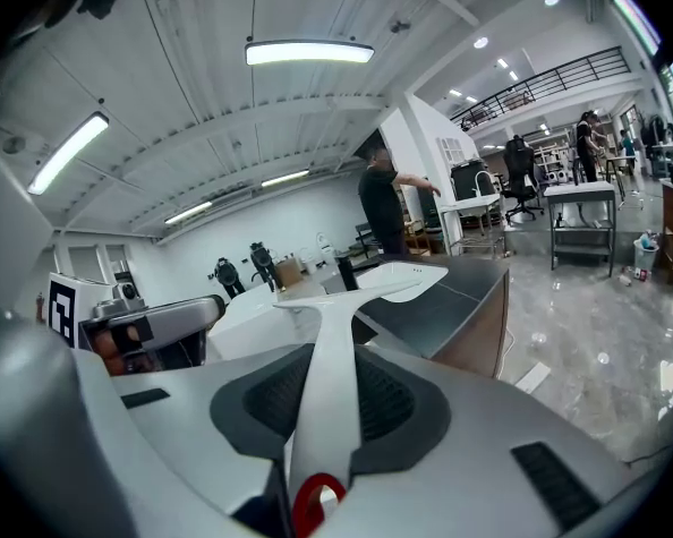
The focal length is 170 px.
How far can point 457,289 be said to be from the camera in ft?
1.520

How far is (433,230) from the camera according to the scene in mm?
2845

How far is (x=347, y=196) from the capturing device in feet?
17.953

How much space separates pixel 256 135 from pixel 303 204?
2863 mm

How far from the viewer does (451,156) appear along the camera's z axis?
3110mm

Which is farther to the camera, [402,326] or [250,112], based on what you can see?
[250,112]

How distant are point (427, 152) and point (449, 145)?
6.645 feet

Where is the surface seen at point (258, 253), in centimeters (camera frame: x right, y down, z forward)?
(-202.7, -40.8, 423.9)

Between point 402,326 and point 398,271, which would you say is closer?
point 402,326

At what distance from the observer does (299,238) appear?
5.163 metres

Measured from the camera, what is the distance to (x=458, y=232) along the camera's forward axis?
91.63 inches

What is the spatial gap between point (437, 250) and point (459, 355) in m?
2.866

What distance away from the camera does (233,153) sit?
2.428 m

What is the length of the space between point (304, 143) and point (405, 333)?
3.995 meters

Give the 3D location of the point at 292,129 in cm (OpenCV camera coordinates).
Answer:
(-76.7, -246.3, 247.1)

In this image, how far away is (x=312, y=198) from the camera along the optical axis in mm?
5126

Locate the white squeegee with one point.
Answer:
[333, 316]

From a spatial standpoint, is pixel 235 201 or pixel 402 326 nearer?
pixel 402 326
